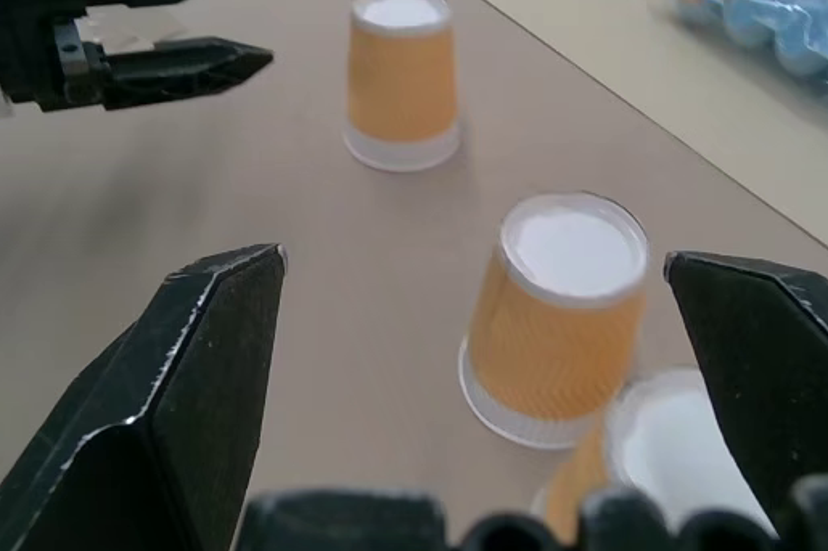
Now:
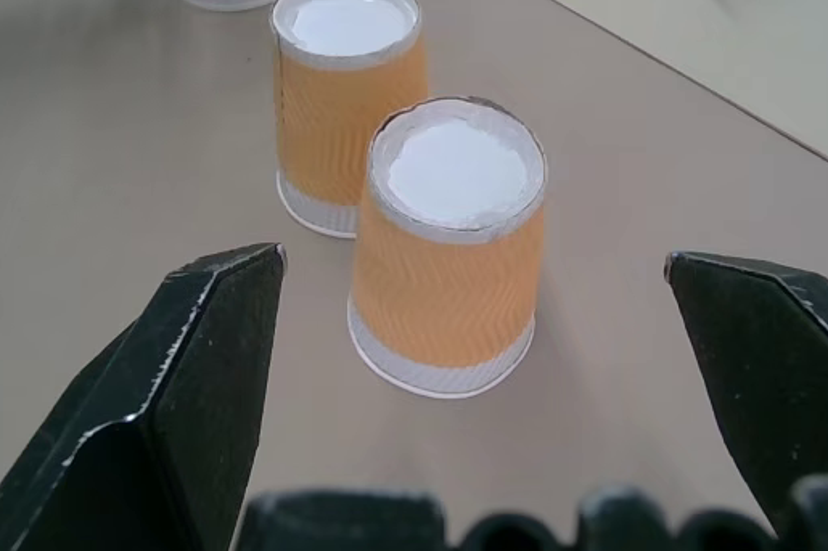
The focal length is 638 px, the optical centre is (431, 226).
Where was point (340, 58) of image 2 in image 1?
[568, 294]
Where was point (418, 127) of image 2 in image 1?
[660, 404]
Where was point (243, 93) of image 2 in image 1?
[427, 261]
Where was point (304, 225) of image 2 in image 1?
[484, 428]
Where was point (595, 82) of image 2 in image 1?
hidden
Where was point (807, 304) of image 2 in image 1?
on the gripper
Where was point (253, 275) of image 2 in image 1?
on the gripper
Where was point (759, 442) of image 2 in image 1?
on the gripper
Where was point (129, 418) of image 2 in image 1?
on the gripper
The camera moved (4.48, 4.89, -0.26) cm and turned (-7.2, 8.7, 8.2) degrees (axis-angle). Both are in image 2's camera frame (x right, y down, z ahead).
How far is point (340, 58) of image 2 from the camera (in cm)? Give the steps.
Match in image 1: (568, 294)
Lens distortion: small
Without the rotation = (568, 294) rotated by (7.2, -8.7, -8.2) degrees = (471, 200)
Disparity in y = 200 - 58 = 142 px
Pixels from centre = 200 - 226 = -26 px
Depth = (focal length · move down - pixels from centre · move ahead) / disparity = (638 · 4.89 - (-26) · (-0.26)) / 142 = (3119.82 - 6.76) / 142 = 3113.06 / 142 = 21.9 cm
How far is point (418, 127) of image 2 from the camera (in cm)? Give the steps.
Match in image 1: (660, 404)
Lens distortion: small
Without the rotation = (660, 404) rotated by (7.2, -8.7, -8.2) degrees = (568, 289)
Disparity in y = 289 - 127 = 162 px
Pixels from centre = 289 - 226 = 63 px
Depth = (focal length · move down - pixels from centre · move ahead) / disparity = (638 · 4.89 - 63 · (-0.26)) / 162 = (3119.82 - (-16.38)) / 162 = 3136.2 / 162 = 19.4 cm
